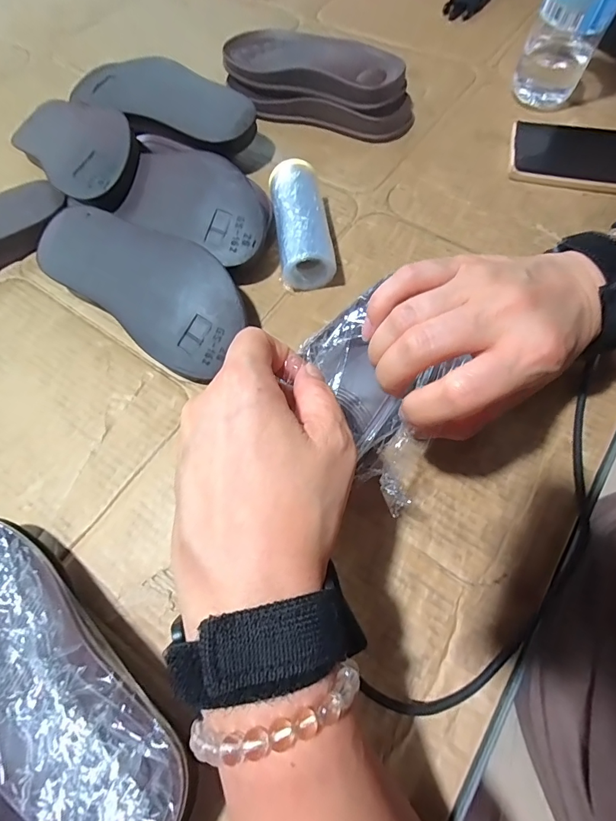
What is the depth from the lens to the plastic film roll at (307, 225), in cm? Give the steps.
Edges: (292, 158), (312, 290)
Physical size across the view ≈ 11.0 cm
Size in pixels = √((312 − 292)² + (290 − 158)²) = 134 px
Focal length ≈ 410 px
Distance from the camera = focal length × physical size ÷ size in pixels = 410 × 11.0 ÷ 134 = 33.7 cm
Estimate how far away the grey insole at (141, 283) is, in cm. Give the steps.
Edges: (61, 211), (230, 344)
Physical size across the view ≈ 16.7 cm
Size in pixels = √((230 − 61)² + (344 − 211)²) = 215 px
Distance from the camera = focal length × physical size ÷ size in pixels = 410 × 16.7 ÷ 215 = 31.8 cm
